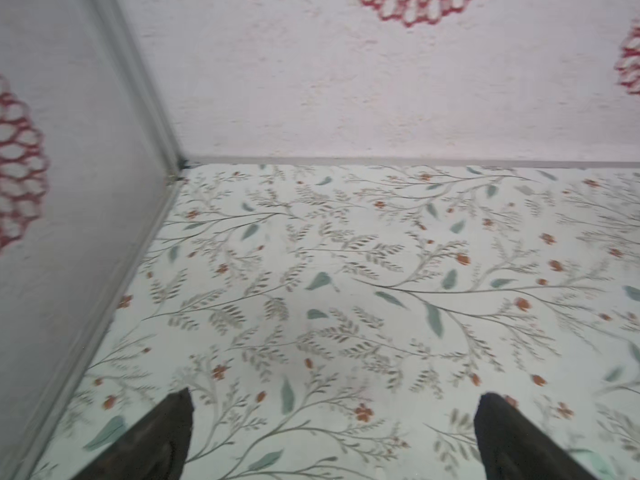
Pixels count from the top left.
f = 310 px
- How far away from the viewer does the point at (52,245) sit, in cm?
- ~34.5 cm
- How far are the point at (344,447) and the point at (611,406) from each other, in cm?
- ~23.3 cm
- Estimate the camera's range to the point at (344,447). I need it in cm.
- ~25.0 cm
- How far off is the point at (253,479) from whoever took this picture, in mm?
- ~242 mm
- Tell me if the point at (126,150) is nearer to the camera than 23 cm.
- No
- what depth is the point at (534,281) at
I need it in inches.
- ~13.2 in
